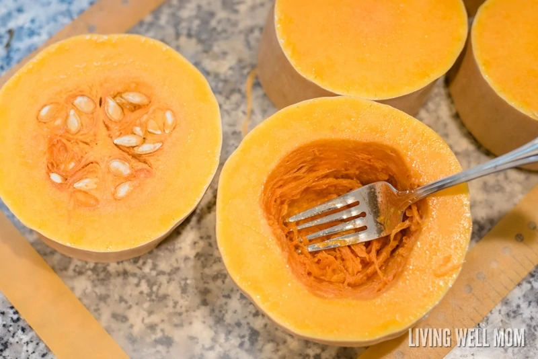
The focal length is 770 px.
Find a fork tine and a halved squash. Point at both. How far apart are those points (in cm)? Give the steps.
Fork tine: at (327, 206), depth ≈ 37.7 cm
Halved squash: at (319, 175), depth ≈ 38.9 cm
Offset in the image plane ≈ 1.5 cm
Depth offset = 38.9 − 37.7 = 1.2 cm
Distance = √(offset in the image plane² + depth offset²) = √(1.5² + 1.2²) = 1.9 cm
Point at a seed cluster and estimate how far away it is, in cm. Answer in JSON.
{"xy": [84, 138], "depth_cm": 38.0}
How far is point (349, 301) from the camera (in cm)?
34.6
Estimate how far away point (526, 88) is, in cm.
40.8
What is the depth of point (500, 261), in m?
0.41
